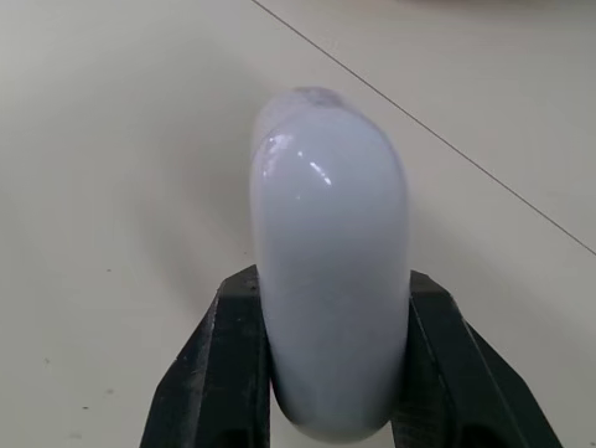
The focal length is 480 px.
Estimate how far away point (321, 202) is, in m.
0.061
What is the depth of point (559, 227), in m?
0.215
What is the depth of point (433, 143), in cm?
25.7
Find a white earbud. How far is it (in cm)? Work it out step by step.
Location: (327, 185)
Endpoints: (258, 264), (407, 264)
Apparent size = 407 - 258 = 149 px
Physical size: about 2.1 cm
Depth = focal length * physical size / apparent size = 480 * 2.1 / 149 = 6.8 cm
